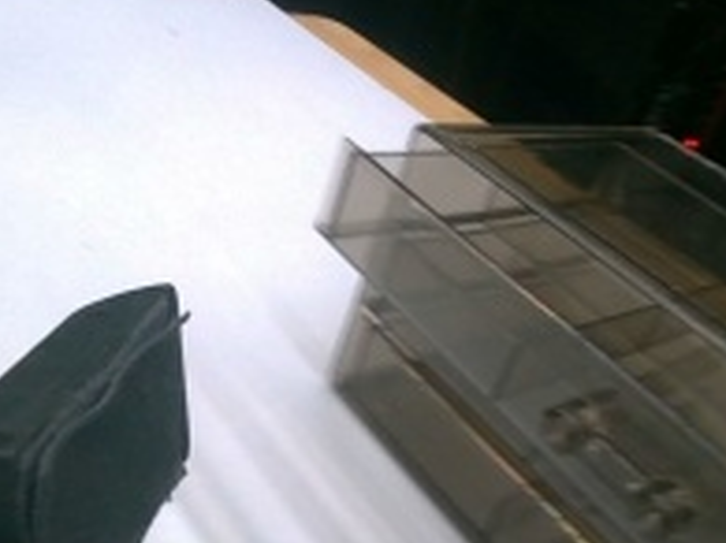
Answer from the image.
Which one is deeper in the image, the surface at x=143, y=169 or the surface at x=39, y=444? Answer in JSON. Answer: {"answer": "surface at x=143, y=169"}
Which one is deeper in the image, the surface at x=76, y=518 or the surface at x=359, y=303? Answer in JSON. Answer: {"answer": "surface at x=359, y=303"}
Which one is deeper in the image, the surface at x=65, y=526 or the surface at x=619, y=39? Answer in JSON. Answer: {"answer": "surface at x=619, y=39"}
